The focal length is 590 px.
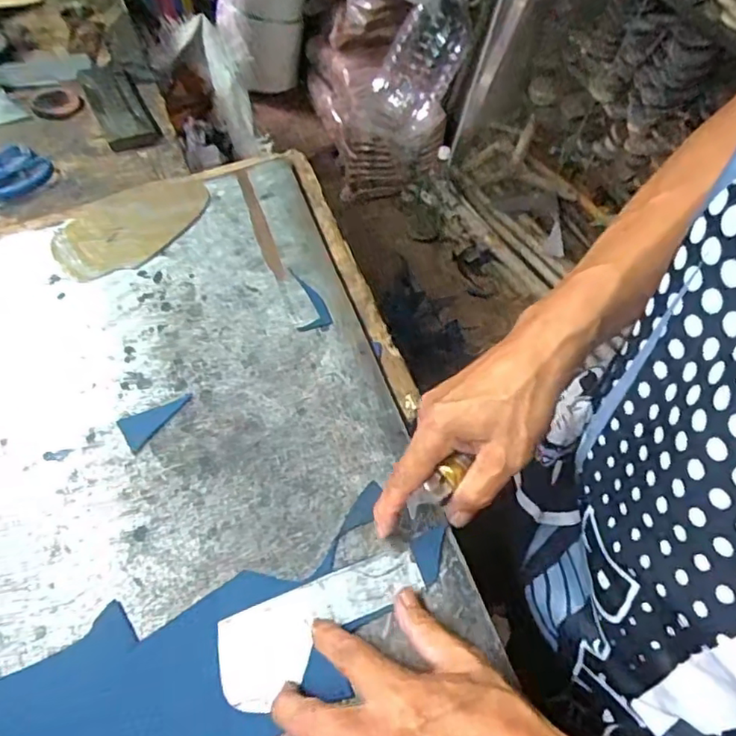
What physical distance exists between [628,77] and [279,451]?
1426mm

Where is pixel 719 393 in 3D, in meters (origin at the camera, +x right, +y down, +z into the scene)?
(0.142, 0.010, 0.240)

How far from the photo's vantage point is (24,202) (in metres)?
0.61

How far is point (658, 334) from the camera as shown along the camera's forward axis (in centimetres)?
28.7

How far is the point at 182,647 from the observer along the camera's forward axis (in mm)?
363

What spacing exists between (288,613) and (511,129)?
5.858ft

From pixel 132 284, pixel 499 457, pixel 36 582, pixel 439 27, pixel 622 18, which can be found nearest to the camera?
pixel 499 457

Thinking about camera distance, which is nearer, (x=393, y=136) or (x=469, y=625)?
(x=469, y=625)

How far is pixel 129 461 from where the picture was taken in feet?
1.41

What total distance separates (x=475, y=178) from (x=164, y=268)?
4.952 ft

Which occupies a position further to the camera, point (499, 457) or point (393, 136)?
point (393, 136)

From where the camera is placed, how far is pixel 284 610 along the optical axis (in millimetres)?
374

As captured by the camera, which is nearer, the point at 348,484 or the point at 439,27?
the point at 348,484

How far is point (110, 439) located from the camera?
44.0 cm

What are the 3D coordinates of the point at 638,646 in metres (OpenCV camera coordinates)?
(0.143, 0.148, 0.314)

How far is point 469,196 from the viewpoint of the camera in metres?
1.81

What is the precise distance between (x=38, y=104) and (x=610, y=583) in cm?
76.3

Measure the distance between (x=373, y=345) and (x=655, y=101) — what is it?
1.28 metres

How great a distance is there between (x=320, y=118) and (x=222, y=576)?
6.364 feet

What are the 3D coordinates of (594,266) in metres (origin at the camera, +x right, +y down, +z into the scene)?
(0.137, -0.062, 0.359)

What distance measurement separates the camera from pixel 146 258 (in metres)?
0.53

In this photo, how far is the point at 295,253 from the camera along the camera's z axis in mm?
524

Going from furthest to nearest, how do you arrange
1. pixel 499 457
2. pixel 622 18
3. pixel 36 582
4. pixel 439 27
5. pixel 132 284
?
pixel 439 27 > pixel 622 18 > pixel 132 284 > pixel 36 582 > pixel 499 457
